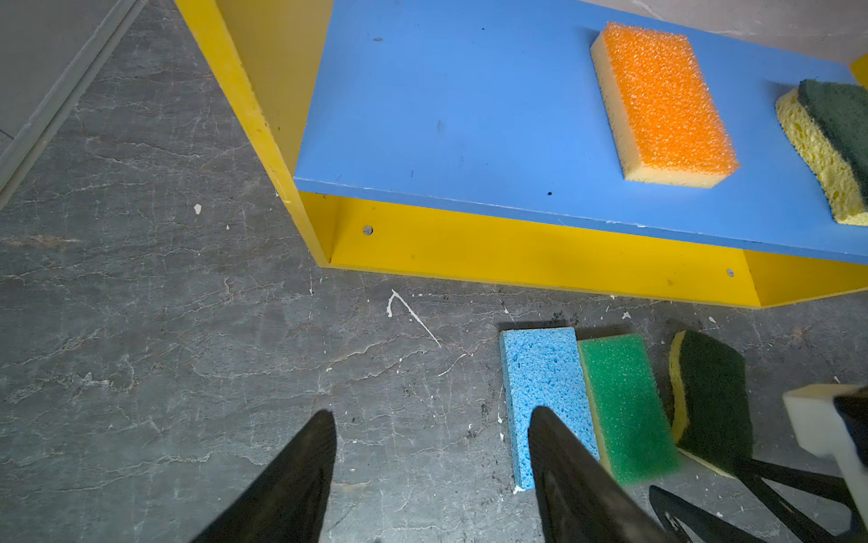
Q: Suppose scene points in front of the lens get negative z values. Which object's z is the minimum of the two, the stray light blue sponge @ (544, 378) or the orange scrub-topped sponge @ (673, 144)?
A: the stray light blue sponge
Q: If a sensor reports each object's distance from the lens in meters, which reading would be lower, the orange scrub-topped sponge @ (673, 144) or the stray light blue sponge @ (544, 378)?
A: the orange scrub-topped sponge
